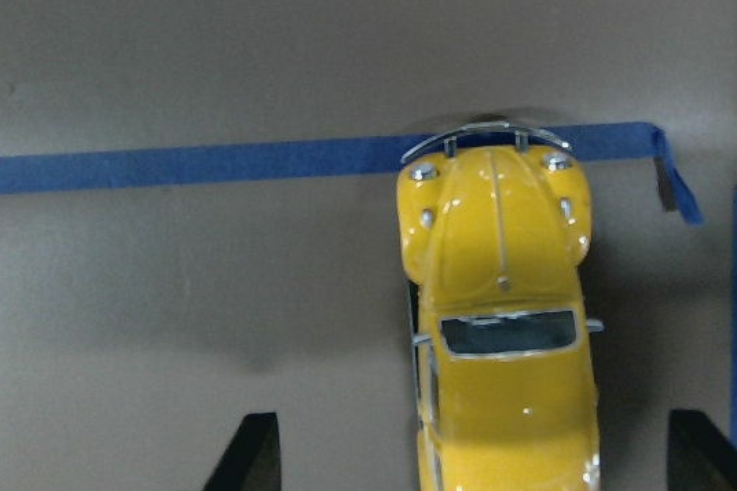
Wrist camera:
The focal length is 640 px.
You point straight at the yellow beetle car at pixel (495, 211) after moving 0 centimeters right and 5 centimeters up.
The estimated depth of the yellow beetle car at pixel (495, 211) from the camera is 15 centimeters.
